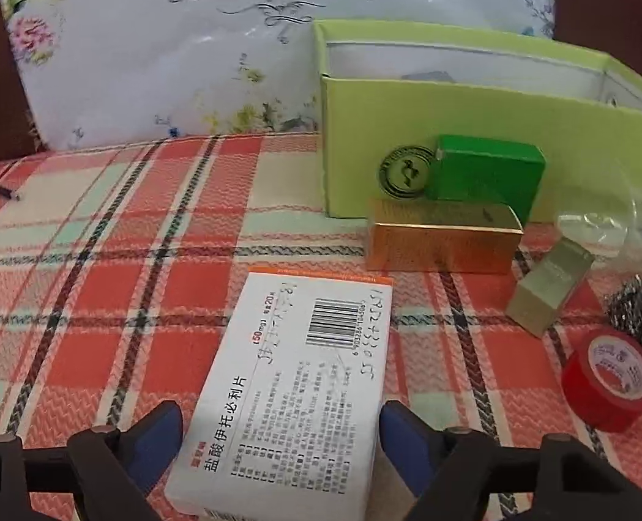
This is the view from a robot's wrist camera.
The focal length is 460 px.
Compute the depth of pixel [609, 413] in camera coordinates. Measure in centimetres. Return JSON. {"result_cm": 15.7}
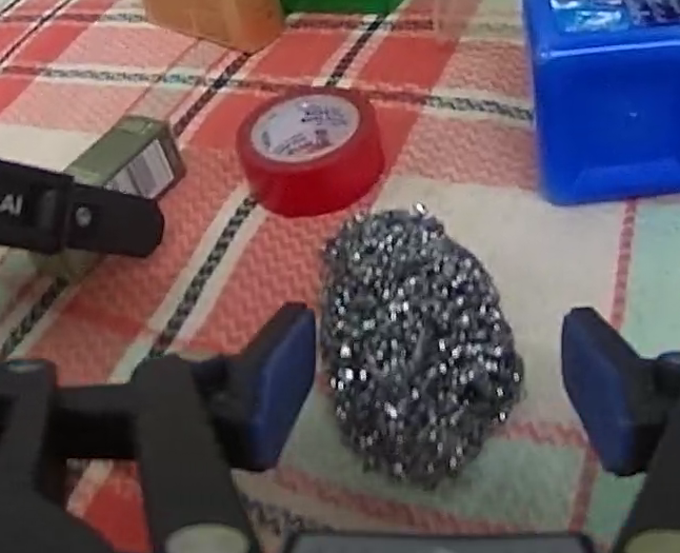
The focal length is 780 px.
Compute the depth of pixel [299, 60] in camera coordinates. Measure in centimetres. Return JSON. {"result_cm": 31.6}
